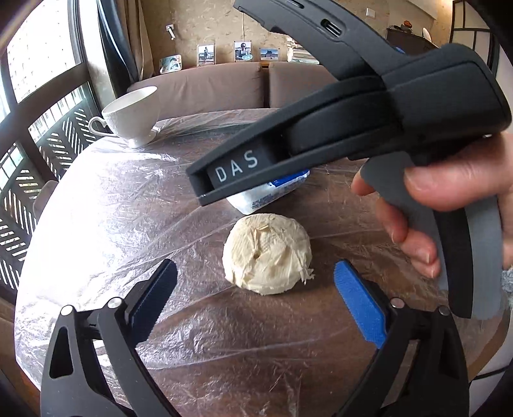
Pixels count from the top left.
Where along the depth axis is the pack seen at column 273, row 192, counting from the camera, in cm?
About 15.6 centimeters from the camera.
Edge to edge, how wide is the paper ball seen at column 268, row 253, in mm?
Around 55 millimeters, I'd say.
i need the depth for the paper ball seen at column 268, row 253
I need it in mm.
Around 114 millimeters.
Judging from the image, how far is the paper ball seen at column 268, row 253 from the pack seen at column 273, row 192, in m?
Just about 0.058 meters.
